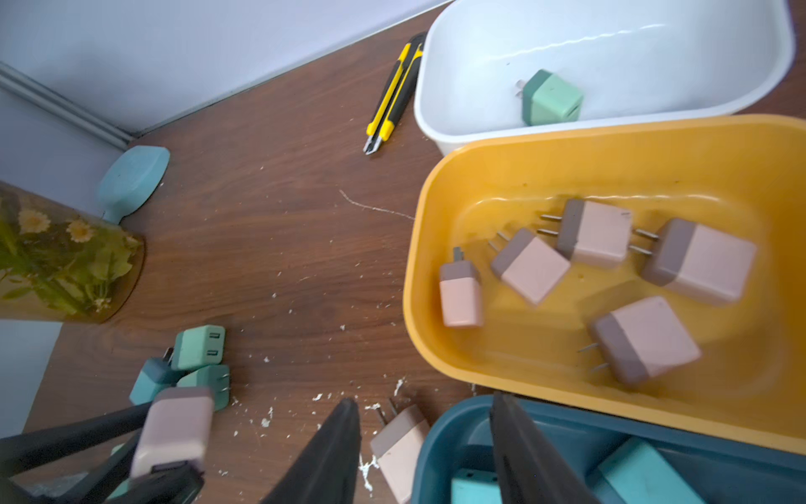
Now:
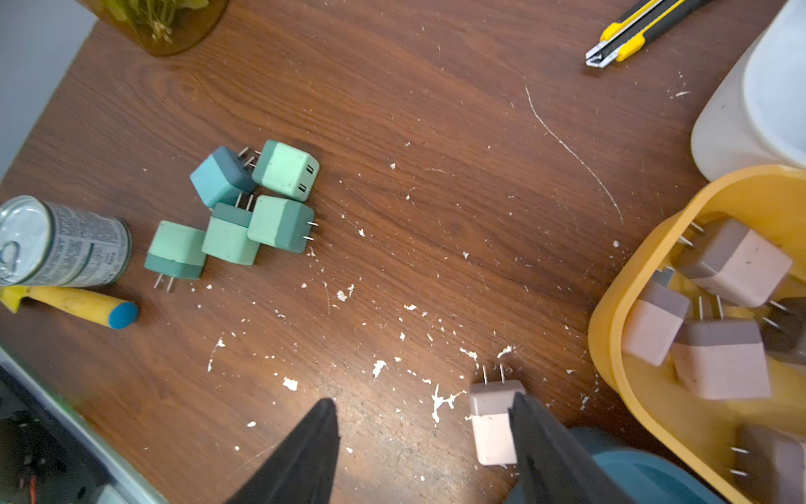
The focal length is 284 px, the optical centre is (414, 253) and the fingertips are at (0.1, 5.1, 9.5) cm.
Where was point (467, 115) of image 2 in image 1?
[310, 230]
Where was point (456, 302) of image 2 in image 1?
[348, 369]
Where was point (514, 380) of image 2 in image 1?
[411, 406]
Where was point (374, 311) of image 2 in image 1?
[292, 419]
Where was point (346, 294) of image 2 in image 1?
[268, 419]
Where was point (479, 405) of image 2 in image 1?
[377, 447]
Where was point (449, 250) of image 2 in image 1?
[330, 331]
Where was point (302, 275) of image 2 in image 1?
[232, 424]
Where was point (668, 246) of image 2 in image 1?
[418, 233]
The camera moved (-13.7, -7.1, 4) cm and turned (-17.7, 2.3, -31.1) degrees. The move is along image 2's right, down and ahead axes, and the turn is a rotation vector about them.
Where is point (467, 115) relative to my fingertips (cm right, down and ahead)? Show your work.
Match in image 1: (310, 230)
Lens distortion: small
Corrected for the turn = (310, 230) rotated by (17.7, -2.3, 31.1) degrees = (341, 77)
Shift in x = 341 - 467 = -126 px
Pixels from centre = 341 - 414 = -73 px
Depth = (focal length * move right - pixels from centre * move ahead) / shift = (284 * (-13.7) - (-73) * 4) / (-126) = (-3890.8 - (-292)) / (-126) = -3598.8 / (-126) = 28.6 cm
Right of the camera: about 5.3 cm
Down from the camera: about -13.0 cm
Offset = (right, down, depth) - fingertips = (5.3, -13.0, 28.6) - (0.1, 5.1, 9.5) = (5.2, -18.1, 19.1) cm
If I closed now, would that point be between the fingertips? no
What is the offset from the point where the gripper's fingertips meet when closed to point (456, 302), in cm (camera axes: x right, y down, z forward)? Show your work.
Match in image 1: (348, 369)
Lens distortion: small
Corrected for the turn = (348, 369) rotated by (17.7, -2.3, 31.1) degrees = (314, 230)
Shift in x = 314 - 456 = -142 px
Pixels from centre = 314 - 414 = -100 px
Depth = (focal length * move right - pixels from centre * move ahead) / shift = (284 * (-13.7) - (-100) * 4) / (-142) = (-3890.8 - (-400)) / (-142) = -3490.8 / (-142) = 24.6 cm
Right of the camera: about 3.6 cm
Down from the camera: about 3.9 cm
Offset = (right, down, depth) - fingertips = (3.6, 3.9, 24.6) - (0.1, 5.1, 9.5) = (3.5, -1.2, 15.1) cm
If I closed now, would that point be between the fingertips? no
